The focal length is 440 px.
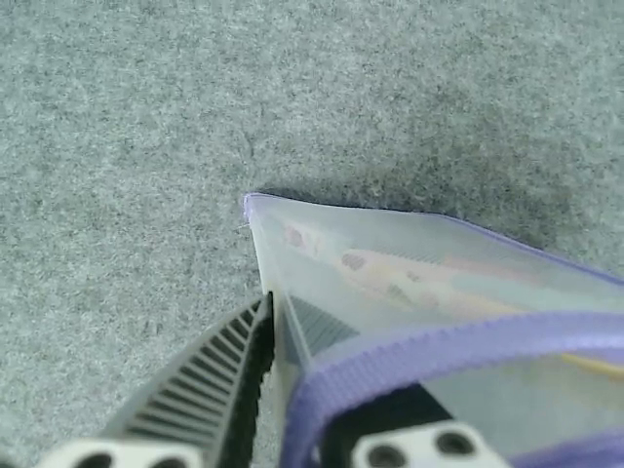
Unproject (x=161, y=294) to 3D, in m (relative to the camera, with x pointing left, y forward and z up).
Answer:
(0.094, 0.280, -0.038)

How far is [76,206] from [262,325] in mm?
211

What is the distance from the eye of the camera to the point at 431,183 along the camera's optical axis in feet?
0.961

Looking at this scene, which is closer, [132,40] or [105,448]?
[105,448]

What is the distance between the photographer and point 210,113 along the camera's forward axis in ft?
0.958

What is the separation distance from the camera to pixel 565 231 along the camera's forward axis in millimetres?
293

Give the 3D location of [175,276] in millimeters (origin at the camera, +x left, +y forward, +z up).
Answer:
(86, 281, -27)

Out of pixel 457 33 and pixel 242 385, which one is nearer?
pixel 242 385

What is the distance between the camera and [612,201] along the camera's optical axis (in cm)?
29.6

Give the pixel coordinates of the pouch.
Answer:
(409, 282)

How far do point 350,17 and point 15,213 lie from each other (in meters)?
0.255

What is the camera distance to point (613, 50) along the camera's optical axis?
1.007 feet

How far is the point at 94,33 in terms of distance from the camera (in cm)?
29.5

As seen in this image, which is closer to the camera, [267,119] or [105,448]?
[105,448]

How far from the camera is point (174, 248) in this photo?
28.3cm

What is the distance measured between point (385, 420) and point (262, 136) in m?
0.236

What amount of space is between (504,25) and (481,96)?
54 mm

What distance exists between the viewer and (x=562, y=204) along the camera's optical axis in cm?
29.5

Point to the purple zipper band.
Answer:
[459, 346]
